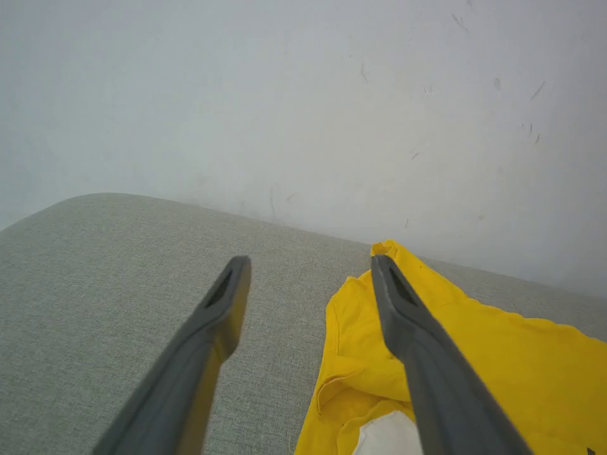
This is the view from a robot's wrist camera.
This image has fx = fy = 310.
The distance between the lens and the garment near 520,366 is 28.5 cm.
The distance between the lens and the spot at pixel 403,108 is 49.4 cm.
In this image, the depth of the spot at pixel 201,174 is roughly 62.5 cm.
The spot at pixel 444,40 has a depth from the camera of 43.7 cm.
Of the two, the spot at pixel 281,251 and the spot at pixel 208,327, the farther is the spot at pixel 281,251.
Of the two, the spot at pixel 287,201 and the spot at pixel 78,230, the one nearest the camera is the spot at pixel 78,230.
